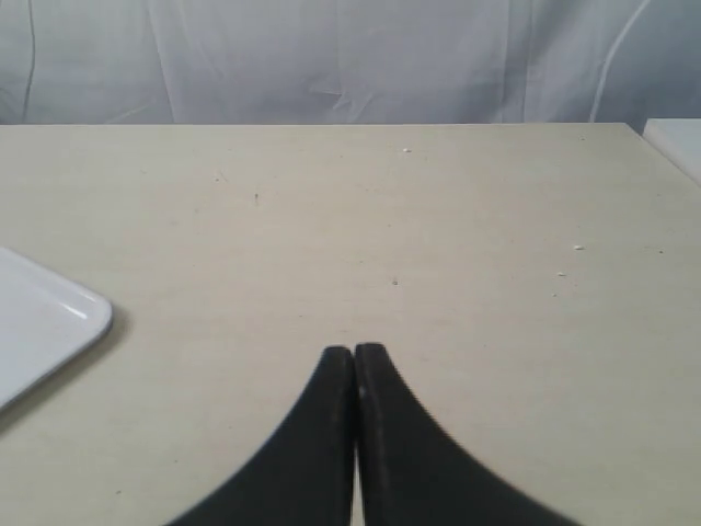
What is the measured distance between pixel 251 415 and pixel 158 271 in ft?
0.536

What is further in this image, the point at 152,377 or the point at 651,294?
the point at 651,294

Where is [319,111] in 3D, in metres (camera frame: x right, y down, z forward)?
(-0.041, -0.177, 0.745)

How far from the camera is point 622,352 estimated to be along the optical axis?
1.163ft

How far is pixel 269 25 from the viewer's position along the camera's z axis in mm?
686

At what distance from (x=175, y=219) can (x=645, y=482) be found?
1.297ft

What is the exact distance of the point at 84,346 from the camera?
0.351 m

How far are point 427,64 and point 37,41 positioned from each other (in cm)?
51.5

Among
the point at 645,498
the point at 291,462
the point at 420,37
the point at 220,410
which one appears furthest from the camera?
the point at 420,37

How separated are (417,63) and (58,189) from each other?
1.469 feet

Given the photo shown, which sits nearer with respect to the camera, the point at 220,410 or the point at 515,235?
the point at 220,410

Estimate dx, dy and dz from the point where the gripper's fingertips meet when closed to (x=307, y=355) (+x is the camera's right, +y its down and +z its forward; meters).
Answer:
(-0.029, 0.042, 0.230)

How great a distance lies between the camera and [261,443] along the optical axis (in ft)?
0.975

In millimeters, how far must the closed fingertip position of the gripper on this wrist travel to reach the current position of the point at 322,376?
23

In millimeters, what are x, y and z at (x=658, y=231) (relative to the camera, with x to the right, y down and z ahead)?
(268, -7, 471)

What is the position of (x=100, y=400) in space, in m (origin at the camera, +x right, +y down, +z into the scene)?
(-0.146, 0.095, 0.321)

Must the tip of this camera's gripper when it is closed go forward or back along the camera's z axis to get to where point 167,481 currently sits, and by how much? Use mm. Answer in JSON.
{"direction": "forward", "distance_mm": 159}

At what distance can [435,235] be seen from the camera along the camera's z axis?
465 millimetres

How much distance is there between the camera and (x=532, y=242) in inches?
17.98

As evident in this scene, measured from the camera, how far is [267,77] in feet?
2.373

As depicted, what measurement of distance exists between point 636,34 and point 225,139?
0.522m

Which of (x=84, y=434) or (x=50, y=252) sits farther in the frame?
(x=50, y=252)

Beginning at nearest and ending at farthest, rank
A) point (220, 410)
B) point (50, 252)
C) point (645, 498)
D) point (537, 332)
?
point (645, 498) < point (220, 410) < point (537, 332) < point (50, 252)

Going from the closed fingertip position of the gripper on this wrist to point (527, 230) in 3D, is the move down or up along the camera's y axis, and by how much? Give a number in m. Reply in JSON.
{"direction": "up", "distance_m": 0.041}

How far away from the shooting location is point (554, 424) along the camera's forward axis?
30.8cm

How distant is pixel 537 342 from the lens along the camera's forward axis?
14.20 inches

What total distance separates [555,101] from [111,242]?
0.577 m
